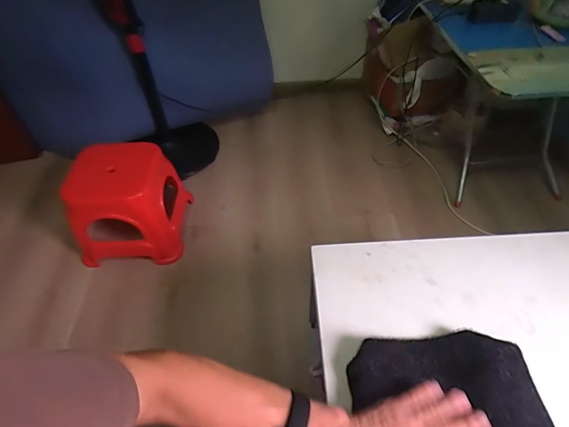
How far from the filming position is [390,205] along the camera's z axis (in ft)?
4.53

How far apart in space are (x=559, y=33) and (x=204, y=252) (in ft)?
3.76

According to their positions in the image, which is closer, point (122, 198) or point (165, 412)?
point (165, 412)

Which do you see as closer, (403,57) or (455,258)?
(455,258)

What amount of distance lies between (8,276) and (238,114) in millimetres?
945

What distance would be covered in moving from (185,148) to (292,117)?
1.420 feet

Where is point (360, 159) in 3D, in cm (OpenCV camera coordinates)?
(29.4, -20.7, 142.9)

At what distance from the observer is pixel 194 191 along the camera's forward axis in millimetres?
1305

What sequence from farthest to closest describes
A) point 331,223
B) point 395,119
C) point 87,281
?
1. point 395,119
2. point 331,223
3. point 87,281

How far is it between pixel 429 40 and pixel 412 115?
0.30m

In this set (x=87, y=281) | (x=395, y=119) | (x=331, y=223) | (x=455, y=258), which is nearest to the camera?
(x=455, y=258)

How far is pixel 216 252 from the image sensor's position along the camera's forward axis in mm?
1146

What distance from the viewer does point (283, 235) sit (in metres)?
1.18

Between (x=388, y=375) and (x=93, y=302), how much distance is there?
935 mm

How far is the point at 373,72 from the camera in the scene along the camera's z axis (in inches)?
61.35

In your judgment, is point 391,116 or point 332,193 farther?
point 391,116

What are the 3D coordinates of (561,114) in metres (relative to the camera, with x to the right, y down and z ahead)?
(0.889, -0.317, 1.187)

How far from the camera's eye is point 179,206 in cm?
116.6

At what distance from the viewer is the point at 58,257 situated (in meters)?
1.11

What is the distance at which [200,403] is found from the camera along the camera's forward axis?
36.1 cm

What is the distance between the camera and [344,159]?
1.42m

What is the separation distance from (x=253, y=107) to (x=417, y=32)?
633 millimetres

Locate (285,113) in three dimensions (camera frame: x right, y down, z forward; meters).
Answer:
(0.002, -0.396, 1.462)
